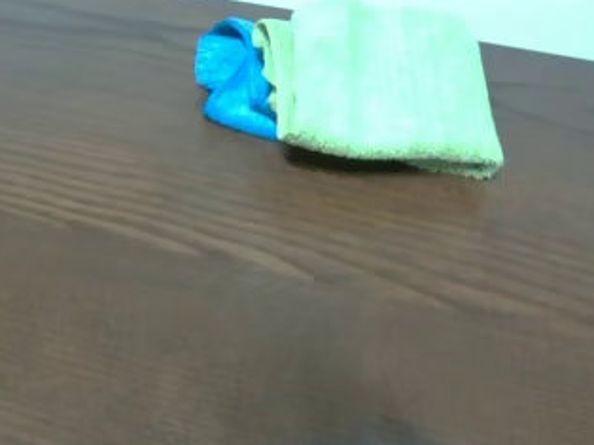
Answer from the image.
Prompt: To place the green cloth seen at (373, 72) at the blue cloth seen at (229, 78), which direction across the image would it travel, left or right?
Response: left

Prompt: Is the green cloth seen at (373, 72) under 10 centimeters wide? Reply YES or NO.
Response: NO

